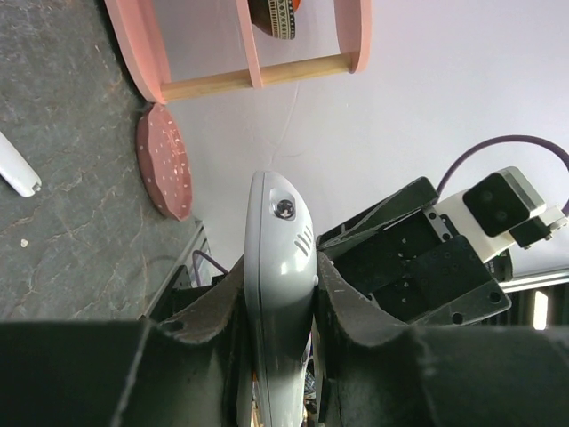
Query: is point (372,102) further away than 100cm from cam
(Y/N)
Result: N
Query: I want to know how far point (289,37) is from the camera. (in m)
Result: It's roughly 0.512m from the lens.
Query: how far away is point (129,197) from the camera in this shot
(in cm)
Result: Roughly 45.4cm.
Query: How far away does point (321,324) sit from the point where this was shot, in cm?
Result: About 10.0cm from the camera.
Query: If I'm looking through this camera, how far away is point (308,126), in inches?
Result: 29.5in or so.
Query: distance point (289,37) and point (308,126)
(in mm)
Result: The distance is about 253mm.
